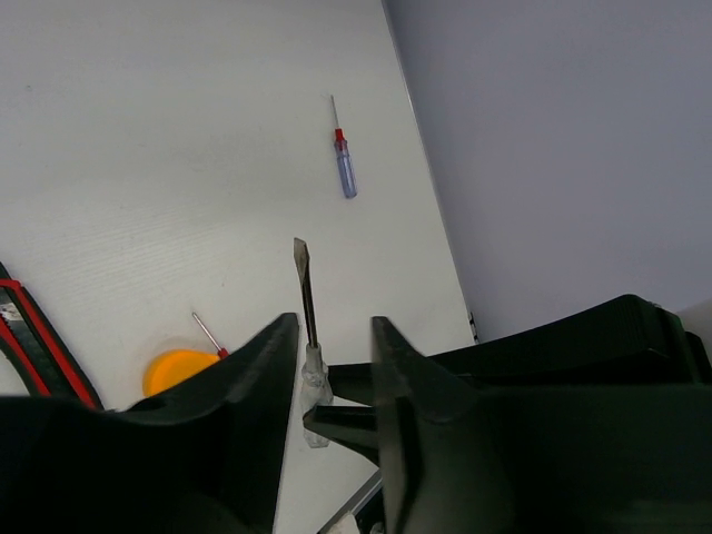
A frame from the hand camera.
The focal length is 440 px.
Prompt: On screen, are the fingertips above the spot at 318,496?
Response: yes

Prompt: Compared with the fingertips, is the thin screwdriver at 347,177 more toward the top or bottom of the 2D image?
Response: top

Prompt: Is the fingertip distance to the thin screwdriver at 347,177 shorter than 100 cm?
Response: yes

